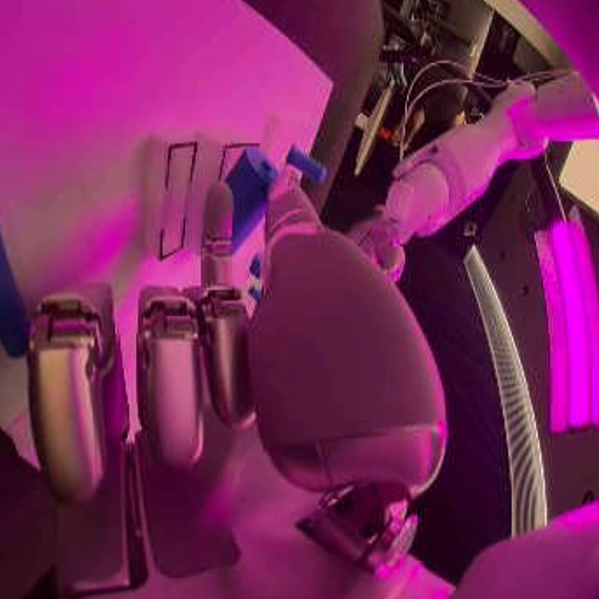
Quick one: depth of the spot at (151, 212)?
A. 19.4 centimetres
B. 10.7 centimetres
B
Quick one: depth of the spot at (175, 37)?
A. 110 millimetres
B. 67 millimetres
B
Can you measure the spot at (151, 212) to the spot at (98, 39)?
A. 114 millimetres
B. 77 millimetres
B
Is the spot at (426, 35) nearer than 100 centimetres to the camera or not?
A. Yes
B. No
A
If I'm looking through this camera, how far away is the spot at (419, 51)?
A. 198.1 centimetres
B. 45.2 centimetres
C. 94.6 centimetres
B
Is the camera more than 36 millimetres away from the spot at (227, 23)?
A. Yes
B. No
A
